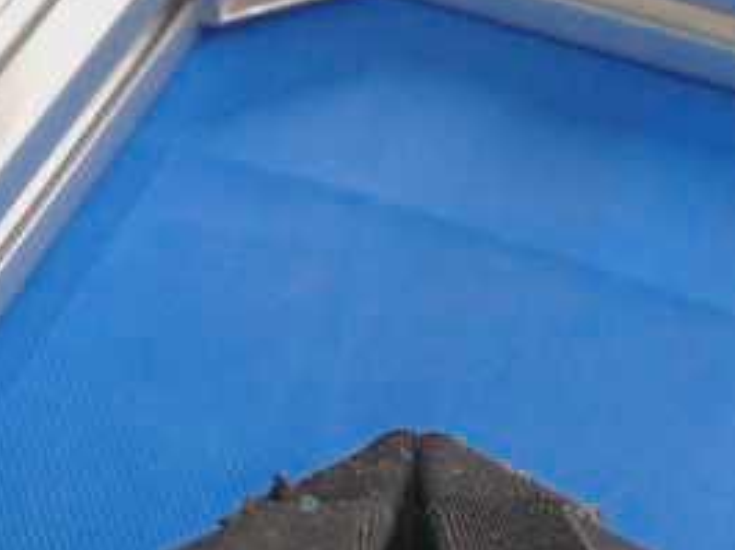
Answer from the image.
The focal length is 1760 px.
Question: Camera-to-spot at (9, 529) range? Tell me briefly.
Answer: Looks like 26.9 centimeters.

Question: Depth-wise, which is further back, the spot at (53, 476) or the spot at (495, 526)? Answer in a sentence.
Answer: The spot at (53, 476) is more distant.

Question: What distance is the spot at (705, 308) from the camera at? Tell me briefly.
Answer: 30.6 centimeters or so.

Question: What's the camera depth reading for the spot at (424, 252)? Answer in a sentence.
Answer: The spot at (424, 252) sits about 31.2 centimeters away.

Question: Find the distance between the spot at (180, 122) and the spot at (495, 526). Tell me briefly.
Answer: Just about 22.7 centimeters.

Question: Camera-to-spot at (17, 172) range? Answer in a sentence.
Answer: I'd say 30.4 centimeters.

